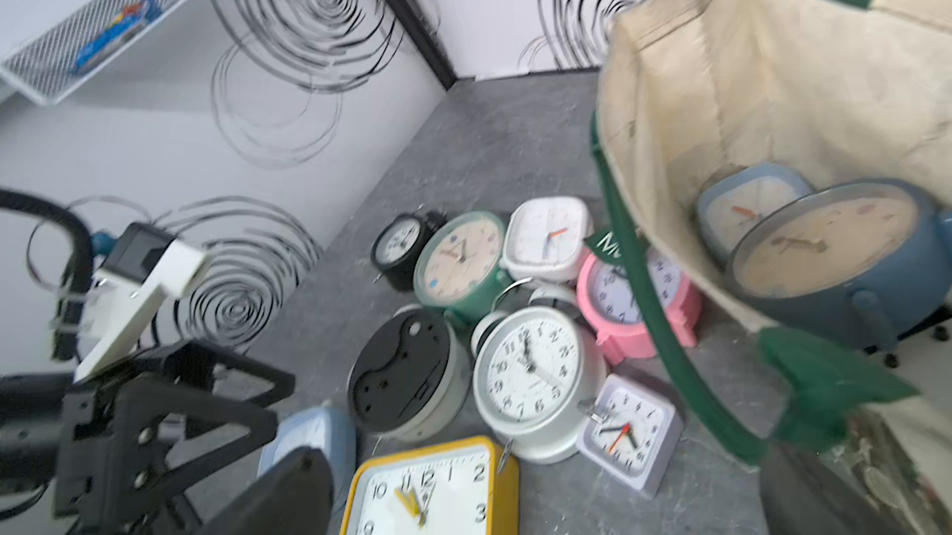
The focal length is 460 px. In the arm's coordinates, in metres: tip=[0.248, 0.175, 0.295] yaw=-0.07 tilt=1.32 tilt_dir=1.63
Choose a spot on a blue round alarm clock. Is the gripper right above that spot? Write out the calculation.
Blue round alarm clock: pixel (841, 249)
Going straight down, the gripper lands: below the image
Offset right in the image ≈ 0.115 m
Offset up in the image ≈ 0.157 m
Image right, in the arm's axes = (cos(yaw), sin(yaw)) = (cos(-0.07), sin(-0.07)) = (0.998, -0.070)
Image up, in the arm's axes = (-sin(yaw), cos(yaw)) = (0.070, 0.998)
Move = offset right × image right + offset up × image up = 0.115 × (0.998, -0.070) + 0.157 × (0.070, 0.998) = (0.126, 0.149) m
Goal = tip + move = (0.248, 0.175) + (0.126, 0.149) = (0.374, 0.324) m
Distance to move = √(0.126² + 0.149²) = 0.195 m
Lined up (within 0.02 m)? 0.195 ≥ 0.02, so no
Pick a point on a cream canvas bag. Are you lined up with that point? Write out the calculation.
Cream canvas bag: pixel (911, 99)
Going straight down, the gripper lands: below the image
Offset right in the image ≈ 0.168 m
Offset up in the image ≈ 0.190 m
Image right, in the arm's axes = (cos(yaw), sin(yaw)) = (cos(-0.07), sin(-0.07)) = (0.998, -0.070)
Image up, in the arm's axes = (-sin(yaw), cos(yaw)) = (0.070, 0.998)
Move = offset right × image right + offset up × image up = 0.168 × (0.998, -0.070) + 0.190 × (0.070, 0.998) = (0.181, 0.178) m
Goal = tip + move = (0.248, 0.175) + (0.181, 0.178) = (0.429, 0.353) m
Distance to move = √(0.181² + 0.178²) = 0.254 m
Lined up (within 0.02 m)? 0.254 ≥ 0.02, so no
